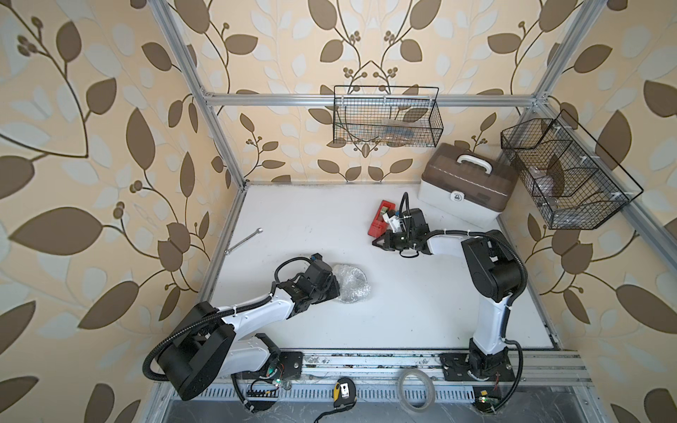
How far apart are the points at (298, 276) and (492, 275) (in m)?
0.463
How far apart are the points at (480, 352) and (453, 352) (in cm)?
14.6
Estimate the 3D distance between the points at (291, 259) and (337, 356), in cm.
32.3
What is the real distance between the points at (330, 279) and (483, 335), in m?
0.404
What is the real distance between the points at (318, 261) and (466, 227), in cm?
67.4
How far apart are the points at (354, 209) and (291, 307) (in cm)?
56.1
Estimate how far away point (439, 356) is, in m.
0.781
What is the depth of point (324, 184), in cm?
122.5
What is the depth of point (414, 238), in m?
0.802
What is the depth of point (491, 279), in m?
0.525
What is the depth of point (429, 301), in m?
0.880
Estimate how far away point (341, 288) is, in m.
0.858
